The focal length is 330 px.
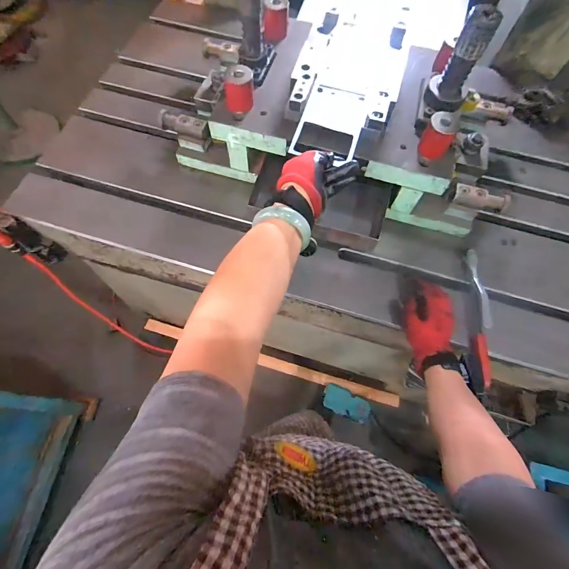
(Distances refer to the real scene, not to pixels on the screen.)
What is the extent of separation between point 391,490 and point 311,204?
318 mm

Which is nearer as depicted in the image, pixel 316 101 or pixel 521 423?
pixel 316 101

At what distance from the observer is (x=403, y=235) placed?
726 mm

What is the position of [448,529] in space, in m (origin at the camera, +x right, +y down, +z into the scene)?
(0.124, 0.186, 0.249)

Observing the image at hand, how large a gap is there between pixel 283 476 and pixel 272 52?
712mm

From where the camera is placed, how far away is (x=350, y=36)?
60.9 cm

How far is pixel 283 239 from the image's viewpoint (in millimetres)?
381

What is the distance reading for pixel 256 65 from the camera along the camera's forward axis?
0.620 meters

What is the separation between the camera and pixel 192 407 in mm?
231

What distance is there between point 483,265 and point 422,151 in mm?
277

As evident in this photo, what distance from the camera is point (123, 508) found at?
169 millimetres

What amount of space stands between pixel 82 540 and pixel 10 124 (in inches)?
75.56

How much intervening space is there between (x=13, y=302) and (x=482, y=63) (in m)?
2.228

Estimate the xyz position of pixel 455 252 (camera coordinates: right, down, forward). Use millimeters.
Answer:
(353, -66, 678)

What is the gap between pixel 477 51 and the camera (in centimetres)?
50.7

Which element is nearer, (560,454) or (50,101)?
(560,454)

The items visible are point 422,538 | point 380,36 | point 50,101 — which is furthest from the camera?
point 50,101

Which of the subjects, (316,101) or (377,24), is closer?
(316,101)

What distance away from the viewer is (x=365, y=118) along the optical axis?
530 mm

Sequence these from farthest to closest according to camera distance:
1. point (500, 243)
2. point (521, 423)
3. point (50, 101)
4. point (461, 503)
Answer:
1. point (50, 101)
2. point (521, 423)
3. point (500, 243)
4. point (461, 503)

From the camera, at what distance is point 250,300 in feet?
1.074

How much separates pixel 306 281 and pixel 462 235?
0.329 metres

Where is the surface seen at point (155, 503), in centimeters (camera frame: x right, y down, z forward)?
(-7.0, 11.8, 17.7)
